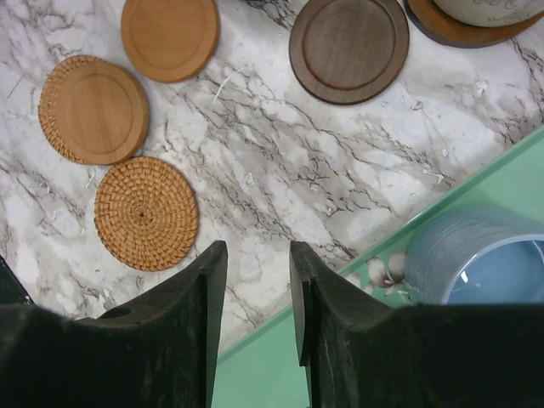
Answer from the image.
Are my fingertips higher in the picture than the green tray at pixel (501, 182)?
No.
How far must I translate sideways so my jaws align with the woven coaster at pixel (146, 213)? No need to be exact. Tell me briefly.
About 11 centimetres to the left, I think.
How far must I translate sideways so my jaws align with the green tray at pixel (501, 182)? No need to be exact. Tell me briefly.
About 18 centimetres to the right, I think.
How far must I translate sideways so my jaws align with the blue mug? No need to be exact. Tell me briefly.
About 11 centimetres to the right, I think.
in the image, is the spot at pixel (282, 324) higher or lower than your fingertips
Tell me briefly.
In the image, the spot at pixel (282, 324) appears lower than the fingertips.
